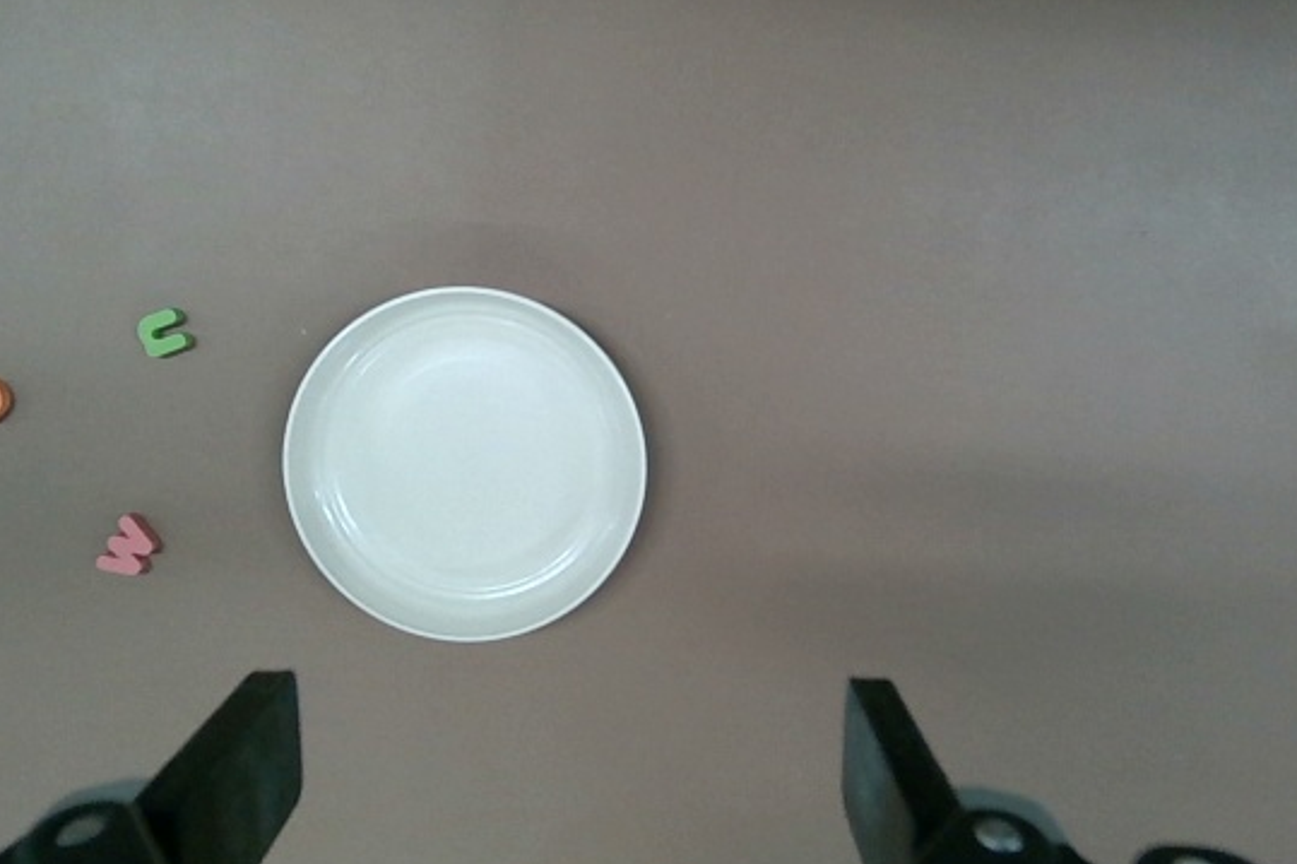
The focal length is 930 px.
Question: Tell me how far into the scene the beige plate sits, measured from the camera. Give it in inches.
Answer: 20.9 in.

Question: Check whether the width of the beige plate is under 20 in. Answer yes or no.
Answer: Yes.

